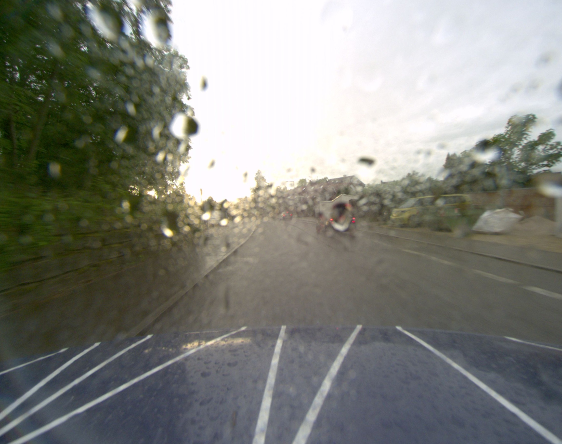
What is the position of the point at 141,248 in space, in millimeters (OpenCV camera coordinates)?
(-4524, 834, 7337)

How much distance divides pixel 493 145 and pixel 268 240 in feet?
74.3

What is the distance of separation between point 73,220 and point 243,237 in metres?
9.97

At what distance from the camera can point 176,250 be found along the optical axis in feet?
31.0

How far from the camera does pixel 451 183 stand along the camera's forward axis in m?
17.6

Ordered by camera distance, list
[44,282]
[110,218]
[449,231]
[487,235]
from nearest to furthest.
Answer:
1. [44,282]
2. [110,218]
3. [487,235]
4. [449,231]

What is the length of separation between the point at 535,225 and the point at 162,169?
35900 millimetres

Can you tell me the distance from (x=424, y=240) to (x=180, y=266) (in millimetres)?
9307

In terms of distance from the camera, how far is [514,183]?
1871 cm

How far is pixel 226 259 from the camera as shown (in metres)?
7.64

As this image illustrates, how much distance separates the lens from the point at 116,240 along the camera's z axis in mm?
6339

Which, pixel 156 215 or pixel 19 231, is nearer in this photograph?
pixel 19 231

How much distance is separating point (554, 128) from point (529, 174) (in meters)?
4.22

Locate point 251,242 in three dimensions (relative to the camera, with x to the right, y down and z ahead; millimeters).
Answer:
(-1588, 1135, 12261)

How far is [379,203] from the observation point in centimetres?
1989

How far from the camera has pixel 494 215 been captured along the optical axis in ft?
29.4

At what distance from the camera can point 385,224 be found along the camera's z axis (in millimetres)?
16112

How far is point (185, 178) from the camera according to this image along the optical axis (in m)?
41.5

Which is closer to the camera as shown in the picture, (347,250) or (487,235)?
(347,250)

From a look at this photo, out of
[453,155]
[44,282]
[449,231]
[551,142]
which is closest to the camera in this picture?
[44,282]

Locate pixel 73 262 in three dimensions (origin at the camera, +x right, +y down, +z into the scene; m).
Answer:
(-4.49, 0.87, 4.95)

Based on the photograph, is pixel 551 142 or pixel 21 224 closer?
pixel 21 224

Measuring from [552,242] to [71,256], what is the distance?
13631 millimetres
